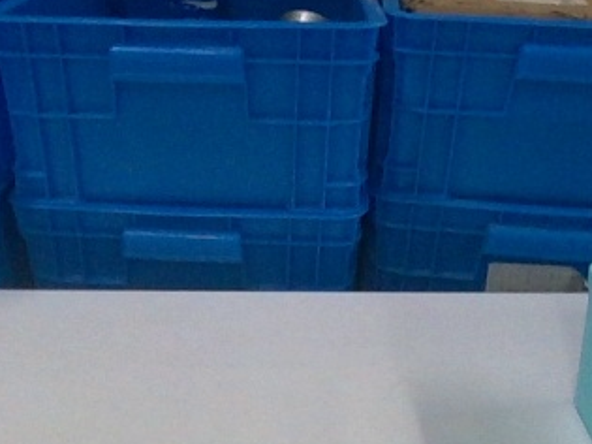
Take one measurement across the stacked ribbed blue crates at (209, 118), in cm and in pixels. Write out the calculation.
Real size ≈ 29.5 cm
Edge pixels: (10, 118), (371, 118)
Size in pixels = 371 − 10 = 361 px
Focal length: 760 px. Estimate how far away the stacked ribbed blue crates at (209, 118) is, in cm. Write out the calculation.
Depth = focal length × real size / size in pixels = 760 × 29.5 / 361 = 62.1 cm
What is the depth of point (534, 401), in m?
0.51
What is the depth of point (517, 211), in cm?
67.1
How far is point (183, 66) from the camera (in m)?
0.57
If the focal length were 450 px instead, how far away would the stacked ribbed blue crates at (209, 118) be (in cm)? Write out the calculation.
Depth = focal length × real size / size in pixels = 450 × 29.5 / 361 = 36.8 cm
